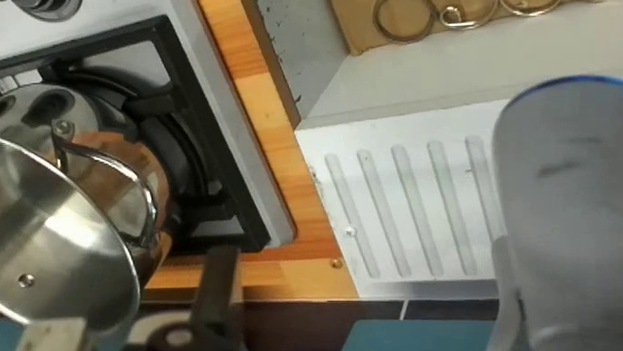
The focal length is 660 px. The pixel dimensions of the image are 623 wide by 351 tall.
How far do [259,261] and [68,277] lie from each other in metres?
0.115

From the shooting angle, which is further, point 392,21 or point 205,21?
point 392,21

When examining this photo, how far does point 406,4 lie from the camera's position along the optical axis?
15.63 inches

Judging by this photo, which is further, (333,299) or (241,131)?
(333,299)

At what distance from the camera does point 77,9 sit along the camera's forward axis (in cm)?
33.2

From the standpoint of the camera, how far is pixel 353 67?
40.8 centimetres

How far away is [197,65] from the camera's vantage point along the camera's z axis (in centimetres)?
33.1

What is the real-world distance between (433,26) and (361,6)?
1.76 inches

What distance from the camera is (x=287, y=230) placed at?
0.386 metres

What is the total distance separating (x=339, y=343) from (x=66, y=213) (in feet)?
0.573

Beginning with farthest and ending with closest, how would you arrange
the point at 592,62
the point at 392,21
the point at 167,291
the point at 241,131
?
the point at 167,291
the point at 392,21
the point at 241,131
the point at 592,62

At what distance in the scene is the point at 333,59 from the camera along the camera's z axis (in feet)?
1.332

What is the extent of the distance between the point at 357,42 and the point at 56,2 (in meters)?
0.179

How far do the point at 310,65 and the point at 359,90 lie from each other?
32 mm

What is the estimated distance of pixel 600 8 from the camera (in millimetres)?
355

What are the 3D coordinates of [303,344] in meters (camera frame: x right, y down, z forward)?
(-0.005, 0.102, 0.396)

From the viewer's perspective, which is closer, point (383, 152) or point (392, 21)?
point (383, 152)

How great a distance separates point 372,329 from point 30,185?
20.6cm

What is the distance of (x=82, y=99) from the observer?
0.322 meters

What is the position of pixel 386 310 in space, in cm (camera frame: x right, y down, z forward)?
(4.5, 8.1, 39.8)

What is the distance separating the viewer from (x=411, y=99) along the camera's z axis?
13.21 inches

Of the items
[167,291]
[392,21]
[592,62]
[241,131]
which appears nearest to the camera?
[592,62]

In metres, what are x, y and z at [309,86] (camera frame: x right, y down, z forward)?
(-0.001, -0.050, 0.374)
